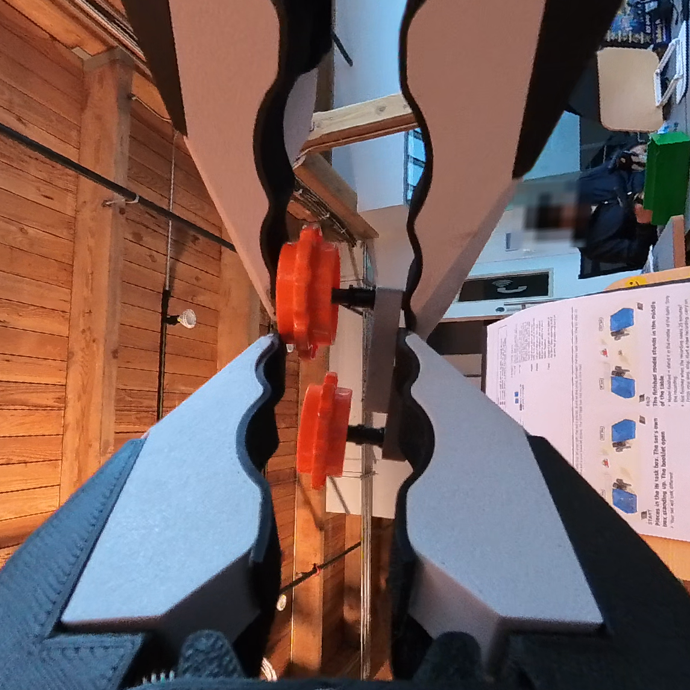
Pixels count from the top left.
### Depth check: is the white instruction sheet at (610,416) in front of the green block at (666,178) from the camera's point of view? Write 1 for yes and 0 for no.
1

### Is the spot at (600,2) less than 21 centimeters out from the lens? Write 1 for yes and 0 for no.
1

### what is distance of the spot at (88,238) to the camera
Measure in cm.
260.0 centimeters.

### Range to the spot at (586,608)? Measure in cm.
6.1 centimeters.

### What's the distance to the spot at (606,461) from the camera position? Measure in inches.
22.3 inches.

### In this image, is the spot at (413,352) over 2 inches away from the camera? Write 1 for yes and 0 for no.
1

